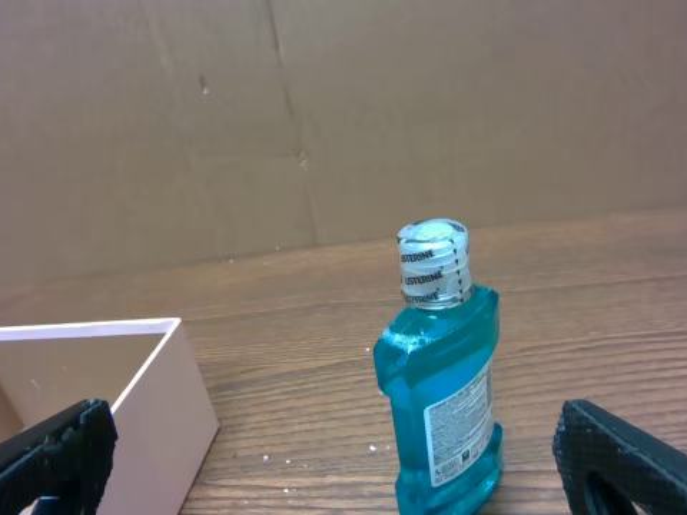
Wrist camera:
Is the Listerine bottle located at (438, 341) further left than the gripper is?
no

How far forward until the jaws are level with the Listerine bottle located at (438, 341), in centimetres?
9.8 centimetres

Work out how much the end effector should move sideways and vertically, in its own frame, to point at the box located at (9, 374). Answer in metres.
0.259 metres left / 0.170 metres down

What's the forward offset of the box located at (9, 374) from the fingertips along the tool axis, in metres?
0.225 metres

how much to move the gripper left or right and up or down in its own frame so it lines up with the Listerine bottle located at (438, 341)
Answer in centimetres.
4.8 centimetres right / 4.8 centimetres down

